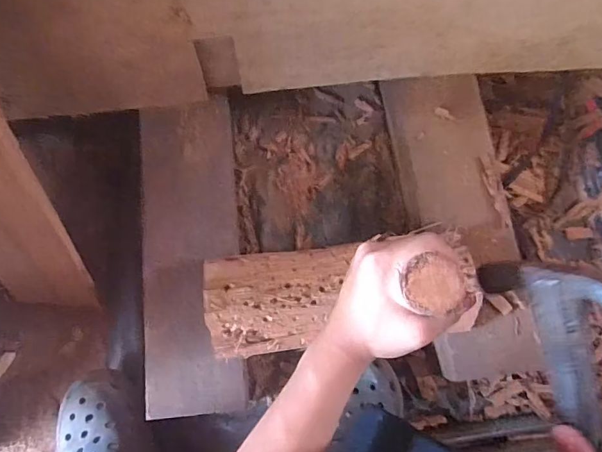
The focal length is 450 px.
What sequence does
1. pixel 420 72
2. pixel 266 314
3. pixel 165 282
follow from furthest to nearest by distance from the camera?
1. pixel 420 72
2. pixel 165 282
3. pixel 266 314

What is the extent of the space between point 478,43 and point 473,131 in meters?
0.112

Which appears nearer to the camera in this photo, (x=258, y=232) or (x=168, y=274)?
(x=168, y=274)

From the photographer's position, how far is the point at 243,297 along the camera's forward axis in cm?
48.4

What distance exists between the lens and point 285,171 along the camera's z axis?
0.655 metres

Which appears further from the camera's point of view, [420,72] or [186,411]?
[420,72]

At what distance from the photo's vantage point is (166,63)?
52.6 cm

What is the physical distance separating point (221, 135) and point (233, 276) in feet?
0.659

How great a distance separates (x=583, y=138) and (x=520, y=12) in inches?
10.70

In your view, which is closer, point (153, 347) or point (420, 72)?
point (153, 347)

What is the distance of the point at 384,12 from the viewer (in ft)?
1.628

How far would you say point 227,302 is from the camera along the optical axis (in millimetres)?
480

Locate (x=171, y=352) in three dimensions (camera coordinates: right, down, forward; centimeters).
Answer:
(-15.4, 15.0, 53.1)

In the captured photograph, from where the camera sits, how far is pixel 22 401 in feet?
2.018

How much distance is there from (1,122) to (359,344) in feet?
1.089

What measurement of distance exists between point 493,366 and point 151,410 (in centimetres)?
42.0

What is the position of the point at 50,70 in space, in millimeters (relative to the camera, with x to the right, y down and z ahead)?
(-282, -176, 504)

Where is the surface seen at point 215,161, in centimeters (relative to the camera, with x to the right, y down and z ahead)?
(-11.1, -8.4, 58.5)

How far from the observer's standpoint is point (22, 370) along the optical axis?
61.5cm

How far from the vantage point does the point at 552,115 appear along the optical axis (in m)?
0.693

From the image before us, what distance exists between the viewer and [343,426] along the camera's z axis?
513 millimetres

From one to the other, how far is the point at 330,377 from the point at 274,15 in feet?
1.214

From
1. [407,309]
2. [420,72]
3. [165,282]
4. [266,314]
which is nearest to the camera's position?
[407,309]
